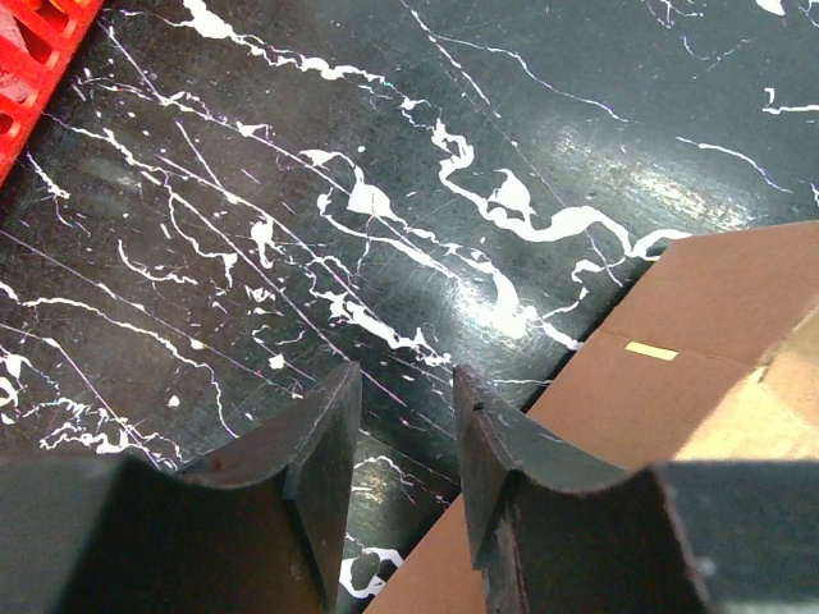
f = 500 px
Query: If a marble started at the cardboard at <700, 367> and rolled straight toward the left edge of the photo, would it cross the photo's centre line?
Result: yes
Query: Which thirds line would the basket at <39, 47> have to cross the centre of the frame to reach: right or left?
Result: right
Query: Suppose the right side of the image were blacked out. Would the part of the basket at <39, 47> be hidden?
Result: no
Query: If the robot shifts sideways to the camera's right, does it go away from or toward the cardboard at <700, 367>?
Result: toward
